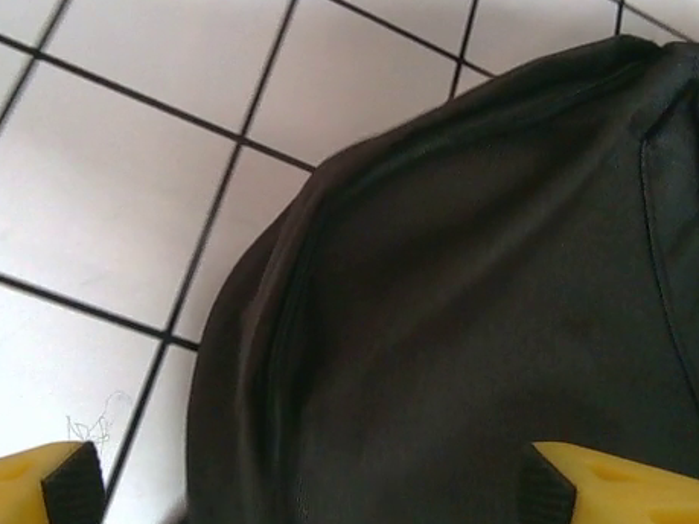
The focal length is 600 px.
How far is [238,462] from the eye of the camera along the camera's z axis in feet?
0.741

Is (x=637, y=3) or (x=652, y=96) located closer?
(x=652, y=96)

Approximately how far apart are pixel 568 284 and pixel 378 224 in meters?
0.104

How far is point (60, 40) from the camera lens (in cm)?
26.4

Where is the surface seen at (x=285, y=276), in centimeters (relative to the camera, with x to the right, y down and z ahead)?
(-2.7, 0.6, 24.8)

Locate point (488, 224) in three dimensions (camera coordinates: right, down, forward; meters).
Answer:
(0.067, -0.018, 0.298)

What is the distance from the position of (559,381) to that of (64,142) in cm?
25.4

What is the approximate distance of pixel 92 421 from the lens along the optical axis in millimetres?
235

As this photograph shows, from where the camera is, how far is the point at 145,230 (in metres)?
0.260

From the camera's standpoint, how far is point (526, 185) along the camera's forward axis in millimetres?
310

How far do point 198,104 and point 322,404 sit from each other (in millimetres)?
151

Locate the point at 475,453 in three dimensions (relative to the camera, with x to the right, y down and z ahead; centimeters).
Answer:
(5.5, 8.4, 27.1)

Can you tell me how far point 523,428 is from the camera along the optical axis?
11.16 inches

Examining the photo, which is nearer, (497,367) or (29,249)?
(29,249)

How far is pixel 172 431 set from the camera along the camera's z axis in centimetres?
24.5

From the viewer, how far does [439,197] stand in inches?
11.54

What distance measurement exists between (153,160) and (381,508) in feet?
0.592

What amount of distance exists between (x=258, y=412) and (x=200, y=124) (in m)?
0.137

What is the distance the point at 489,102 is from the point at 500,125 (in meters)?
0.014

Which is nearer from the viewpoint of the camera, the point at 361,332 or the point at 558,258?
the point at 361,332

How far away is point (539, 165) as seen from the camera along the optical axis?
0.316 m

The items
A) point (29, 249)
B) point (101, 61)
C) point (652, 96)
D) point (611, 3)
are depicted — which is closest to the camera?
point (29, 249)

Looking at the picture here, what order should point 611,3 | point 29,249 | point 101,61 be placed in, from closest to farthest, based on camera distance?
point 29,249 → point 101,61 → point 611,3
